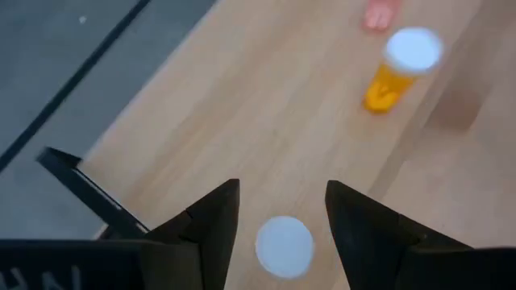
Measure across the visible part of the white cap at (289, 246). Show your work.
Real size ≈ 2.6 cm
Endpoints: (256, 244), (313, 249)
Size in pixels = √((313 - 256)² + (249 - 244)²) = 57 px
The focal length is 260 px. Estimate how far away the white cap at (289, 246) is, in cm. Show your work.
Depth = focal length · real size / size in pixels = 260 · 2.6 / 57 = 11.9 cm
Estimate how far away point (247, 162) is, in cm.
19.6
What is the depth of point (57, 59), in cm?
124.2
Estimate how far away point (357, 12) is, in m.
0.220
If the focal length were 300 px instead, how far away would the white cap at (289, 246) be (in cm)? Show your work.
Depth = focal length · real size / size in pixels = 300 · 2.6 / 57 = 13.7 cm
